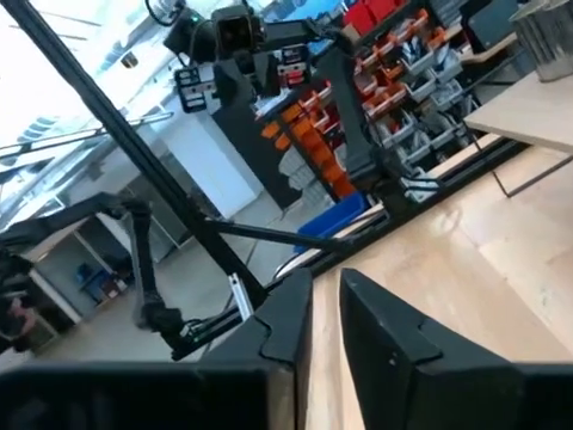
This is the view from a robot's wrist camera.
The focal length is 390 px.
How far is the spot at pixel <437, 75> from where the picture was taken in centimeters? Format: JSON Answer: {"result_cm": 210.2}
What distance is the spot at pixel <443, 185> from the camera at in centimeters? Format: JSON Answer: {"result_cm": 74.5}
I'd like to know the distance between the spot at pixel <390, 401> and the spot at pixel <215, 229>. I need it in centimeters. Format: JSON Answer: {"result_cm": 76.8}
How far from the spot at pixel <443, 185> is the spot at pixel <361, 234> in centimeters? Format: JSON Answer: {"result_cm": 18.6}
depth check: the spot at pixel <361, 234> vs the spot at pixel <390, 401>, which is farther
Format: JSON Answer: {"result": "spot at pixel <361, 234>"}
